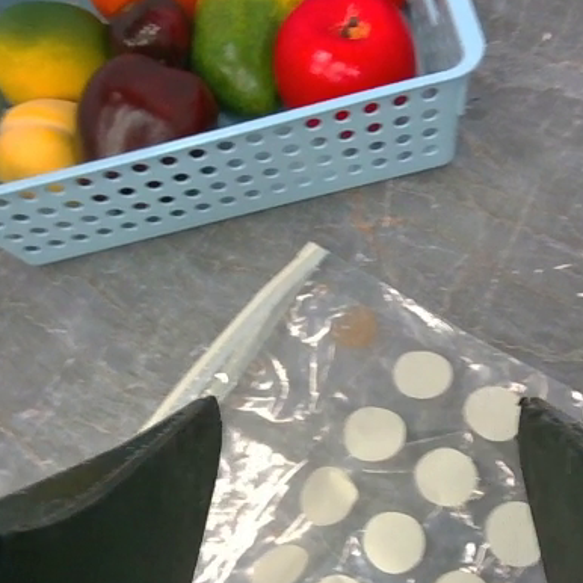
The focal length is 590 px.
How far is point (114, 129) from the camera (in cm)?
30.5
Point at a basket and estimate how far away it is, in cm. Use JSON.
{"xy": [289, 156], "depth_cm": 30.9}
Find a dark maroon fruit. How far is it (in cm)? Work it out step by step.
Position in the image: (151, 27)
Opposite edges: (113, 17), (190, 33)
Apparent span = sqrt((190 - 113)^2 + (33 - 17)^2) = 79 px
Real span: about 4.7 cm
Distance = focal length * real span / apparent span = 590 * 4.7 / 79 = 35.1 cm
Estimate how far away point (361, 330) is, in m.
0.325
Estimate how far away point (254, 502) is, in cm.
30.1
